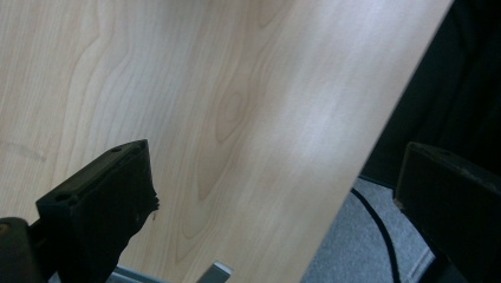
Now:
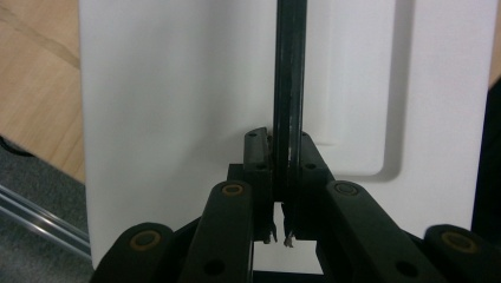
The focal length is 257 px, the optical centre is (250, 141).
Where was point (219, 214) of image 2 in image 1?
on the gripper
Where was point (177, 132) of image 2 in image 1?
hidden
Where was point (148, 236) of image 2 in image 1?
on the gripper
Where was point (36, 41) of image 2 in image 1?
[2, 147]
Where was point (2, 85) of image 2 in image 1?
out of view
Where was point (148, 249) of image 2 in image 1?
on the gripper
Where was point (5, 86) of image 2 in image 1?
out of view
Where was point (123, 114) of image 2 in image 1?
hidden
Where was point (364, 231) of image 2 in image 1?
on the gripper
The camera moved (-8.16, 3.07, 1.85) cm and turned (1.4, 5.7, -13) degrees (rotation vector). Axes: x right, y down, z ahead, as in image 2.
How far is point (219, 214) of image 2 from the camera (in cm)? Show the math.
Match in image 1: it moves with the camera, so can't triangulate
Depth by eye: about 6.6 cm
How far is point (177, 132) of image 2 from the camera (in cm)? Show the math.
Match in image 1: hidden, so can't triangulate
Depth by eye: about 17.8 cm
